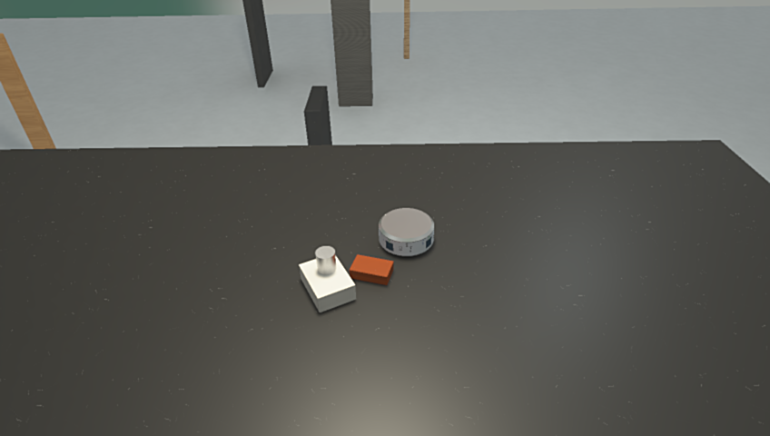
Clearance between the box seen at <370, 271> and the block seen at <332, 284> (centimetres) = 0.9
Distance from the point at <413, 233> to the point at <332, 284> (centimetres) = 14.8
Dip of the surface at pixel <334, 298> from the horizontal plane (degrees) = 89
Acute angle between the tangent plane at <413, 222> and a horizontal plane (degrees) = 0
